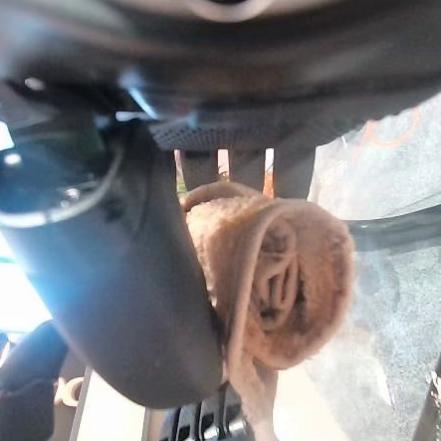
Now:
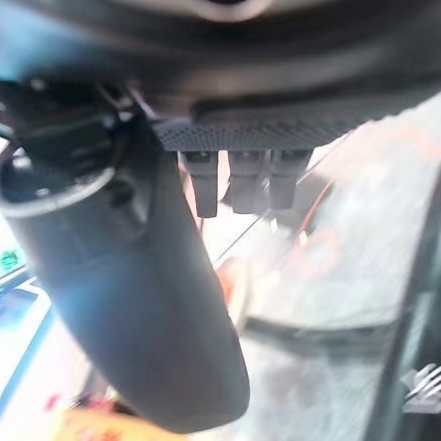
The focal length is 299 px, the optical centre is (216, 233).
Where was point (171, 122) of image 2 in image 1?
on the gripper
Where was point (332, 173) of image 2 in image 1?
hidden
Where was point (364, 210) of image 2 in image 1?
hidden
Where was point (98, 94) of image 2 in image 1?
on the gripper
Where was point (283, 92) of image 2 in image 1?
on the gripper
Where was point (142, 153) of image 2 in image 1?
on the gripper
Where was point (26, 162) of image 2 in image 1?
on the gripper
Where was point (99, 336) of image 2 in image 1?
on the gripper
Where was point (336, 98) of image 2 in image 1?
on the gripper
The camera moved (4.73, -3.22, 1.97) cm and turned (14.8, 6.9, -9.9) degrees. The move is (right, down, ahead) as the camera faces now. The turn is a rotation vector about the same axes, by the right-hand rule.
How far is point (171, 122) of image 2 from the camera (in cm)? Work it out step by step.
Match in image 1: it moves with the camera, so can't triangulate
Depth by eye ≈ 6.0 cm
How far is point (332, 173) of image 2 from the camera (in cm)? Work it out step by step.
Match in image 1: hidden, so can't triangulate
Depth by eye ≈ 38.9 cm
